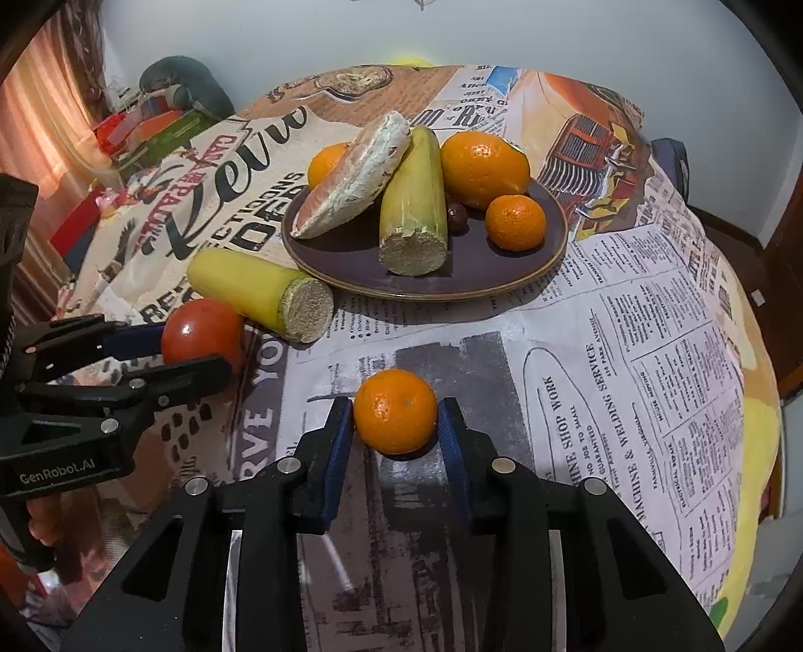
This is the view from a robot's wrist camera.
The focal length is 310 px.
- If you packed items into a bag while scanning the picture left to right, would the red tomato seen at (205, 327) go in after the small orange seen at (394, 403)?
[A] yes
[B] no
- B
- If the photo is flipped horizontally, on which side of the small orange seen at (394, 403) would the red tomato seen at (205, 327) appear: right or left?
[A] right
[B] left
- A
